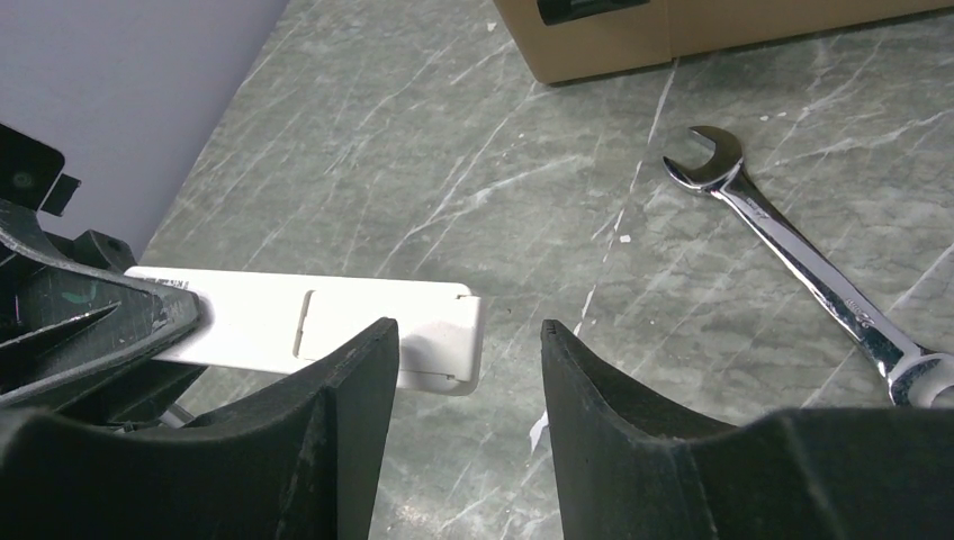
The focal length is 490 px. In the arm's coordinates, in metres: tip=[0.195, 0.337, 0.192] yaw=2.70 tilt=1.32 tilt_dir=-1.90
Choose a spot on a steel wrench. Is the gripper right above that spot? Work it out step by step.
Steel wrench: pixel (916, 368)
Where the gripper would land: (472, 332)
Offset right in the picture: about 0.159 m
Offset up in the picture: about 0.009 m, ignoring height (the point only appears below the landing spot because of the viewpoint)
Picture right, in the arm's axes = (cos(yaw), sin(yaw)) = (cos(2.70), sin(2.70)) = (-0.904, 0.427)
Picture up, in the arm's axes = (-sin(yaw), cos(yaw)) = (-0.427, -0.904)
Move = offset right * picture right + offset up * picture up = 0.159 * (-0.904, 0.427) + 0.009 * (-0.427, -0.904) = (-0.148, 0.060) m
New position = tip + move = (0.195, 0.337) + (-0.148, 0.060) = (0.047, 0.397) m
Distance to move = sqrt((-0.148)^2 + 0.060^2) = 0.160 m
Lined up (within 0.02 m)? 0.160 >= 0.02, so no
